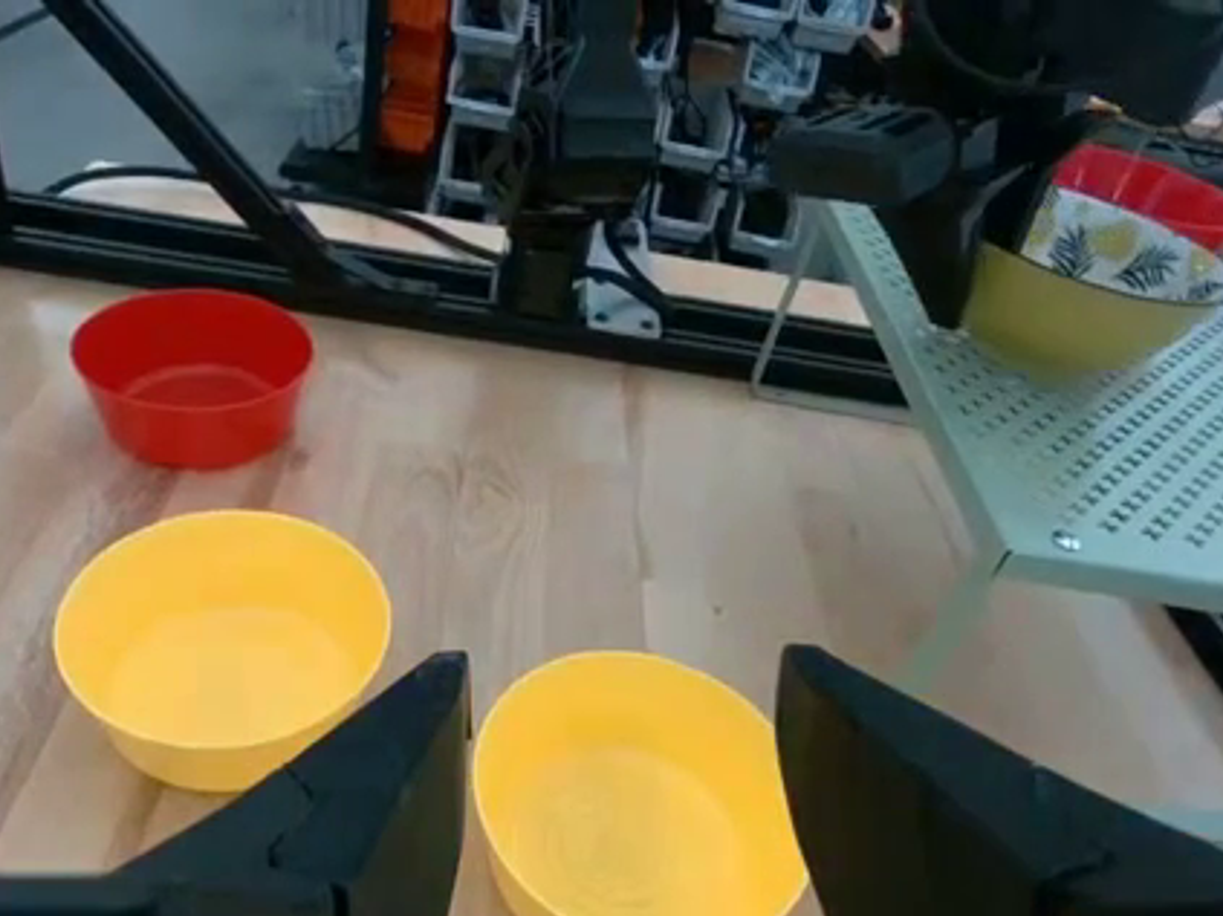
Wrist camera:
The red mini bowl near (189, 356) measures 4 inches across.
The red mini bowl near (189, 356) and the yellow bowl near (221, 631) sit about 8 inches from each other.
